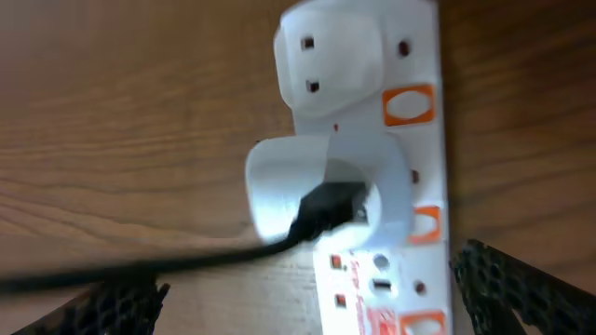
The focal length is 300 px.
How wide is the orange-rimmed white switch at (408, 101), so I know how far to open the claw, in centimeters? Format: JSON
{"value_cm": 2.1}
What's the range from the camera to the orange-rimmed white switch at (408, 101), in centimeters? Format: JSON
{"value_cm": 12.8}
